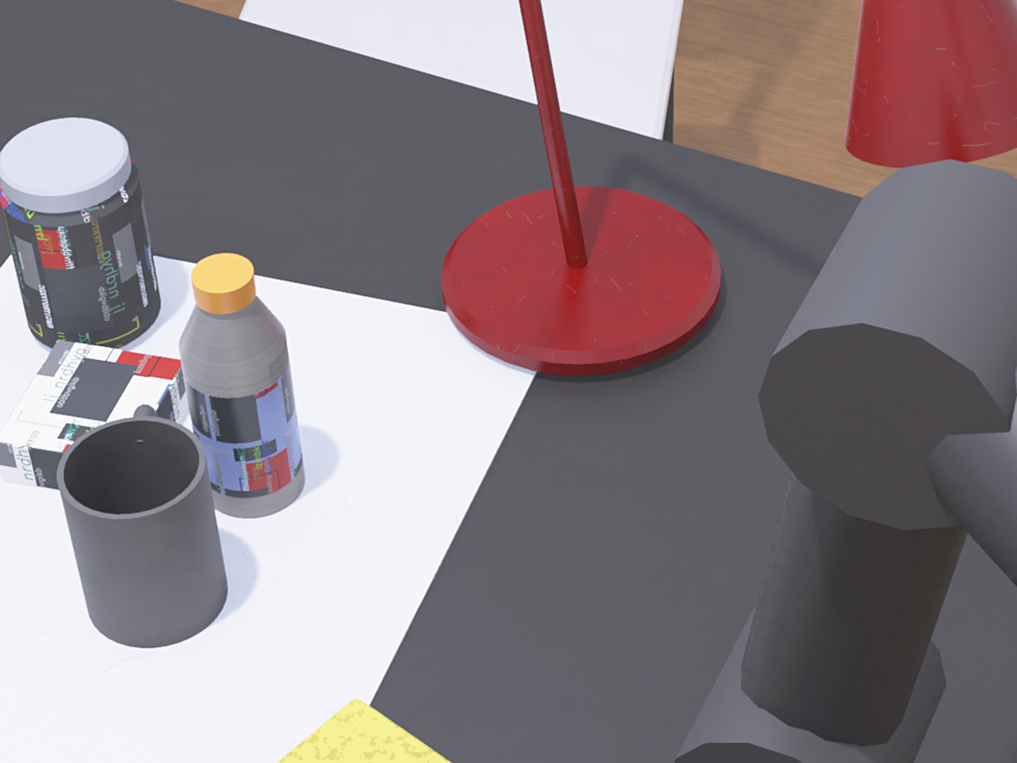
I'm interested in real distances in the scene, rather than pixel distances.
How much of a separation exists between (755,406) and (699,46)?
190.5cm

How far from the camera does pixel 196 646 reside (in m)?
1.113

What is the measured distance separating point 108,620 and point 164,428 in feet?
0.316

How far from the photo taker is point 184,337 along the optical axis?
1.124 meters

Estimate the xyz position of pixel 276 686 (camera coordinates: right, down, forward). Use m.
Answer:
(-0.109, 0.144, 1.093)

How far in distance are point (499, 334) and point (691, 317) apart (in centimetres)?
10.5

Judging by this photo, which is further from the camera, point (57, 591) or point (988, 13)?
point (57, 591)

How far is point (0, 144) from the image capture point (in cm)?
143.5

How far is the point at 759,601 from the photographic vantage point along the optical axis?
0.887 metres

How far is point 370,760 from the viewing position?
101.3cm

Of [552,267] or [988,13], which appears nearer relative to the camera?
[988,13]

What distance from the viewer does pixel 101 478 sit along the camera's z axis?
44.03 inches

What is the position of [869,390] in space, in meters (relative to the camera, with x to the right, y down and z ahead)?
(0.116, 0.003, 0.742)

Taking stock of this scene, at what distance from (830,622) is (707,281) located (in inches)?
18.14

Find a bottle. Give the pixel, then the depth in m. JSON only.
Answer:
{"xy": [241, 392], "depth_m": 1.120}

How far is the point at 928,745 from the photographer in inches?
41.47

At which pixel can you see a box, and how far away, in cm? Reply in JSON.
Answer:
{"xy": [83, 403], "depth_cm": 120.5}

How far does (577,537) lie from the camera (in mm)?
1161

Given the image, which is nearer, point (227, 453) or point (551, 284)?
point (227, 453)
